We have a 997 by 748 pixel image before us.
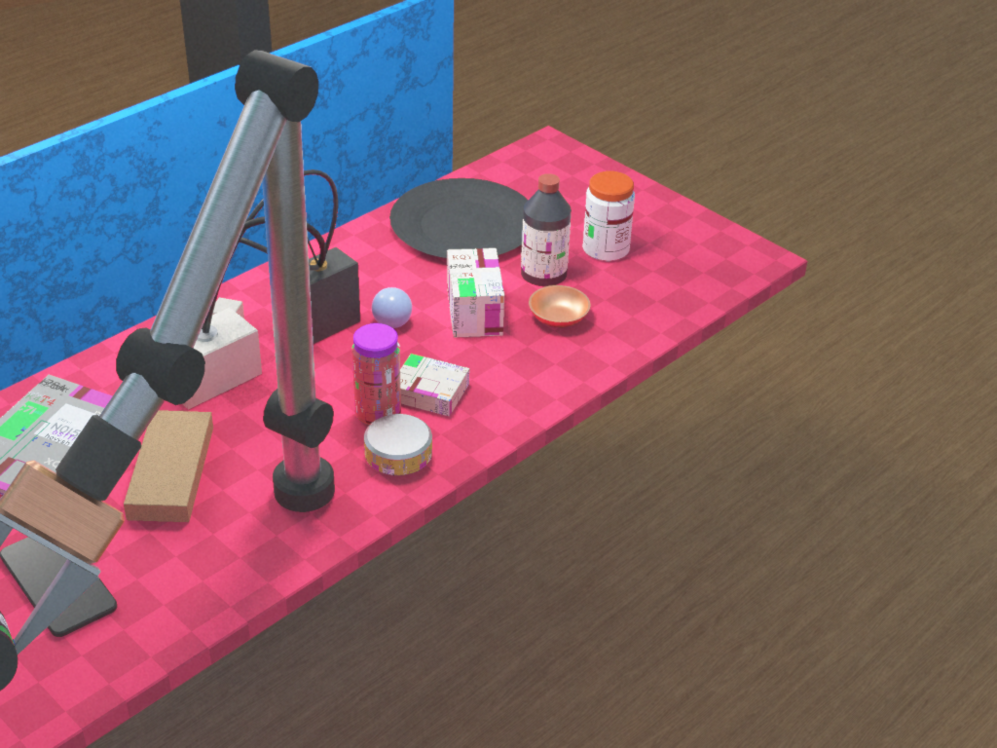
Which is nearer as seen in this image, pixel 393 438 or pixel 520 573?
pixel 393 438

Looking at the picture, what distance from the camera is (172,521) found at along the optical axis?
1.761 metres

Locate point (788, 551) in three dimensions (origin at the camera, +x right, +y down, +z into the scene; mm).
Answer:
(592, 363, 3014)

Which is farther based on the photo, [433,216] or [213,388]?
[433,216]

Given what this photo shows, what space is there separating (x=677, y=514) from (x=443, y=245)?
1.098 meters

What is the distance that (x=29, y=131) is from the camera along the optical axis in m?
4.227

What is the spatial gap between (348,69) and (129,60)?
7.655ft

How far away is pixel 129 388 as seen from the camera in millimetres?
1374

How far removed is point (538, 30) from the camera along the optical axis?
15.772 feet

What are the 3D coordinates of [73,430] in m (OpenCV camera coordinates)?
(-0.538, 0.071, 1.868)

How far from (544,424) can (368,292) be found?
0.374m

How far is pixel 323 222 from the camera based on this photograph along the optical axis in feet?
8.539

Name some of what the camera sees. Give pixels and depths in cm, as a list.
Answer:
- can (398, 444): 182.7 cm
- box (169, 467): 179.5 cm

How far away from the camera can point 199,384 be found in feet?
4.623

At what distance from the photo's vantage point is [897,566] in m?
2.990

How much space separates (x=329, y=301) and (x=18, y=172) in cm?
49.9

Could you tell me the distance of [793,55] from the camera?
15.488 feet

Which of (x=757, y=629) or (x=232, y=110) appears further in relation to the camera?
(x=757, y=629)
